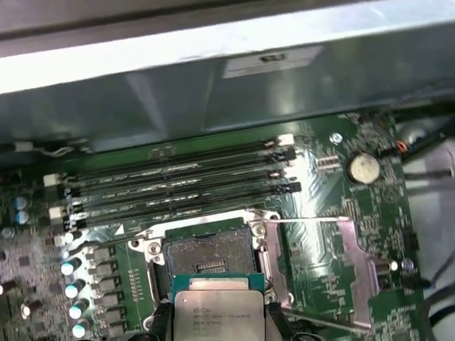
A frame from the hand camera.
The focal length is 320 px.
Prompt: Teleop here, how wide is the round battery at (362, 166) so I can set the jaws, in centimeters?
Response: 2.3

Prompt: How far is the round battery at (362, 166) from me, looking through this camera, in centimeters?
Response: 21.0

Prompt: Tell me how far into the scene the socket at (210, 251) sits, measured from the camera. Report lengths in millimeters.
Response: 210

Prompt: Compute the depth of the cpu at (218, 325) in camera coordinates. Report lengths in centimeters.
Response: 15.1

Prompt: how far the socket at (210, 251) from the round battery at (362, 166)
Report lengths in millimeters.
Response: 117

